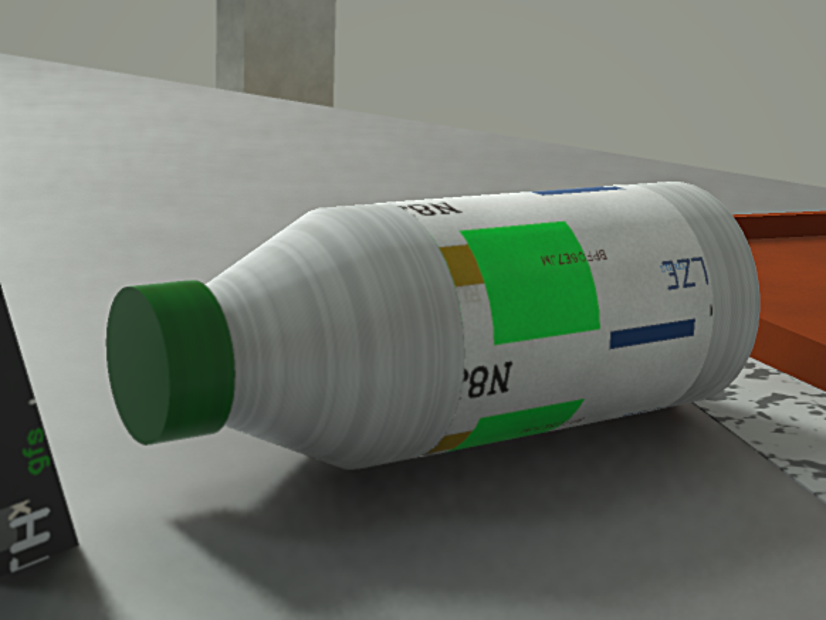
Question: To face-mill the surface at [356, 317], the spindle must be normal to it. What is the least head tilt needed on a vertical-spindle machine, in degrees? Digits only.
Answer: 65

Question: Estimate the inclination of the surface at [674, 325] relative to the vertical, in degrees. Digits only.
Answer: 1

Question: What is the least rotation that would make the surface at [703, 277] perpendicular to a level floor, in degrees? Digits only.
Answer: 22

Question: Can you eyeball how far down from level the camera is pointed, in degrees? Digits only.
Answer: 14

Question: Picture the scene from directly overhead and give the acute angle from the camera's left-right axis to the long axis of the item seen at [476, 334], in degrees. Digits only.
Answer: 33

